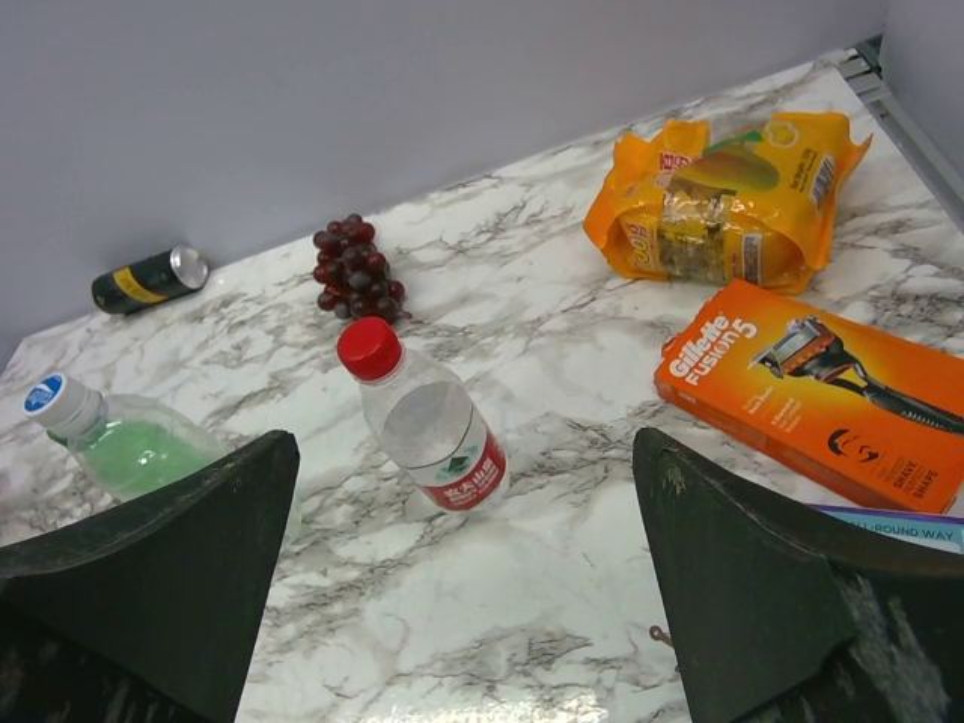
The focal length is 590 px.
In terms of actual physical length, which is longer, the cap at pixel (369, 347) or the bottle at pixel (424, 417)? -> the bottle
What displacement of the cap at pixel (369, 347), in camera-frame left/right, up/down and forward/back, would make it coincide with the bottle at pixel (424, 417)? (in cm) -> right 2.4 cm, down 3.9 cm and forward 3.5 cm
